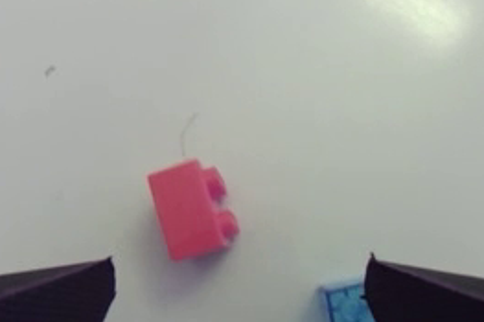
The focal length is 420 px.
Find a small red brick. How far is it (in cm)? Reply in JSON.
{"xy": [192, 212], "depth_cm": 14.0}
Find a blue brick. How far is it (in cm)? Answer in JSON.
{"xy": [352, 321], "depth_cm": 13.9}
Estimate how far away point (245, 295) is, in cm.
16.2
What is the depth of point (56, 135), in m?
0.18
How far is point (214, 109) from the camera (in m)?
0.18
